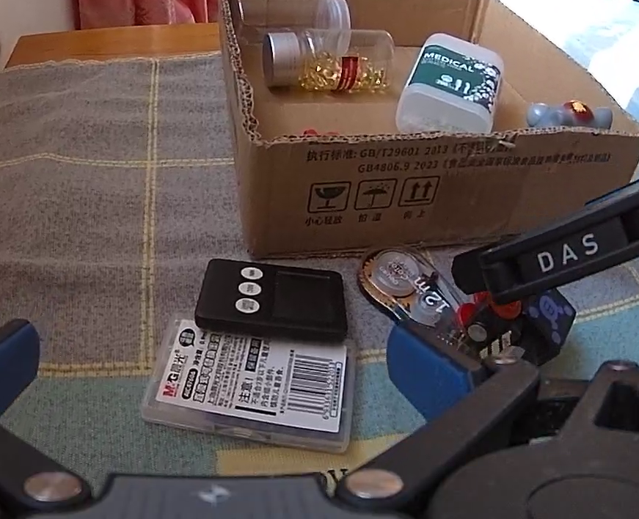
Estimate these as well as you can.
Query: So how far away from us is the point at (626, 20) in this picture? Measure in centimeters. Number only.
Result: 106.5
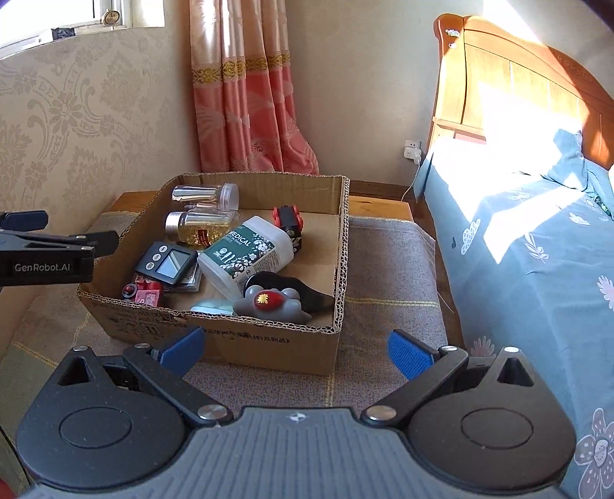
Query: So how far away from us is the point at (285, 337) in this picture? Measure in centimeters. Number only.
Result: 20.2
